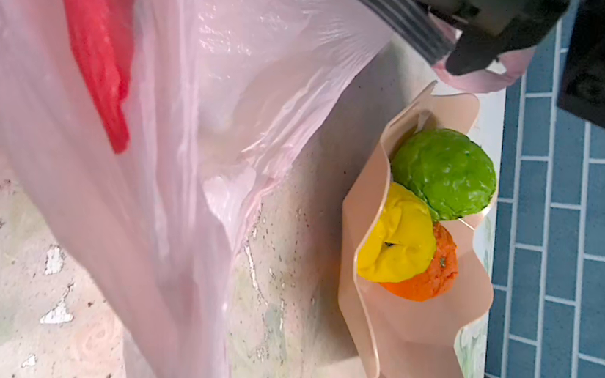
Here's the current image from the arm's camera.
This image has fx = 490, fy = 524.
Operator: Tell me the distance between the surface at (544, 244) and the surface at (315, 220).
A: 23 in
B: 45 in
Robot: A
Operator: How far off is the surface at (428, 327) from the surface at (277, 251)?
A: 36 in
B: 8 in
C: 17 in
Robot: B
Operator: What's the z-distance of the surface at (277, 251) from the camera?
A: 14 in
B: 29 in
C: 7 in
D: 3 in
Robot: A
